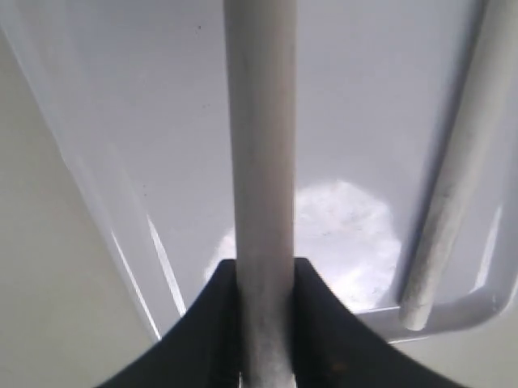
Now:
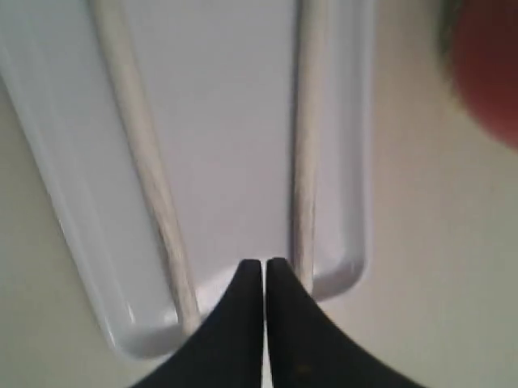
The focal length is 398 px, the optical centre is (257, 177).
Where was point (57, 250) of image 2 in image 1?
[102, 269]
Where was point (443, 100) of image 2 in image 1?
out of view
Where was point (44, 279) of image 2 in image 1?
[87, 296]
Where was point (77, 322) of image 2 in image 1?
[125, 340]
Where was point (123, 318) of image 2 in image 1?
hidden
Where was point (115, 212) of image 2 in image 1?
[172, 233]
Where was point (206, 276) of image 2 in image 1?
hidden
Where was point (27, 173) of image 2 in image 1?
[61, 183]
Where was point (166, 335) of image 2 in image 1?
hidden
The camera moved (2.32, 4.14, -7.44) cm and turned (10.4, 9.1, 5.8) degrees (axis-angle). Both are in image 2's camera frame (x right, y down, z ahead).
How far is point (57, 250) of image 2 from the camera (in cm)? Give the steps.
In image 1: (102, 269)
Lens distortion: small
Corrected for the turn = (102, 269) rotated by (-10.4, -9.1, -5.8) degrees = (26, 382)
Parallax in y = 382 - 250 = 132 px
Pixels from centre = 382 - 177 = 205 px
Depth = (focal length · move down - pixels from centre · move ahead) / parallax = (398 · 4.14 - 205 · (-7.44)) / 132 = (1647.72 - (-1525.2)) / 132 = 3172.92 / 132 = 24.0 cm
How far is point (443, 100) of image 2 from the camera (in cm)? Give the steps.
In image 1: out of view, so can't triangulate
Estimated depth ≈ 27.3 cm
